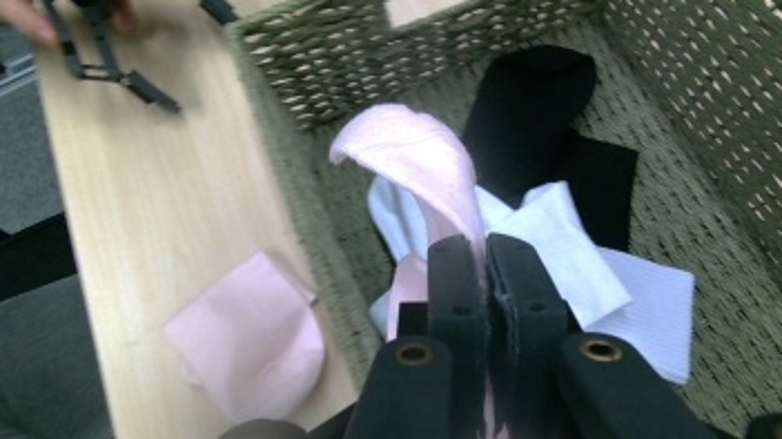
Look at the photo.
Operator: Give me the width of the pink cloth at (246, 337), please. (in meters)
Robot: 0.095 m
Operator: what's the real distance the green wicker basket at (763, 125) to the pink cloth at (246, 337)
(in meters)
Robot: 0.336 m
